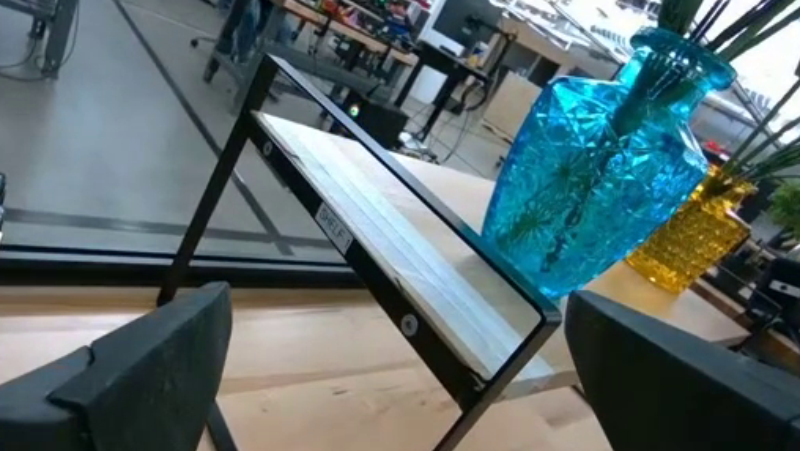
Q1. How far is the blue vase beyond where the jaws currently end, along the gripper axis?
A1. around 11.7 centimetres

Q2. Side offset from my fingertips to the blue vase?
A2. 9.1 centimetres to the right

